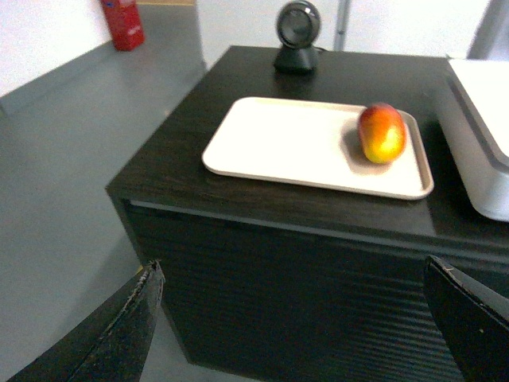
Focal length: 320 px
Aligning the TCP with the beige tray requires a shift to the right.
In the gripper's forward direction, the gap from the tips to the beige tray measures 392 millimeters.
